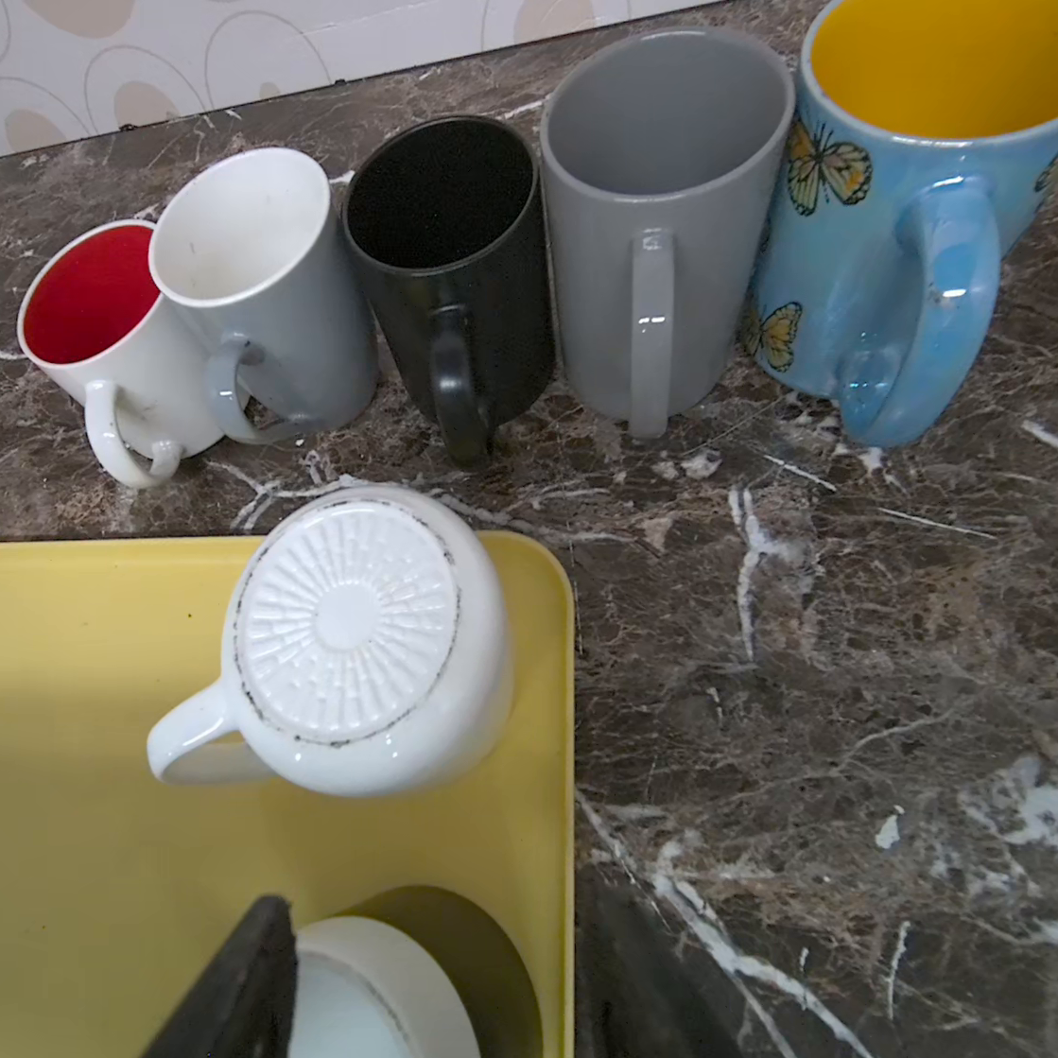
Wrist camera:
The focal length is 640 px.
1. Which direction, right or left from the camera's perspective, does the black mug @ (444,199) travel if someone pushes it directly toward the blue mug @ (948,96)?
right
2. Numbering the items starting from the image's right edge, which gets number 1, the blue mug @ (948,96) or the black mug @ (444,199)?
the blue mug
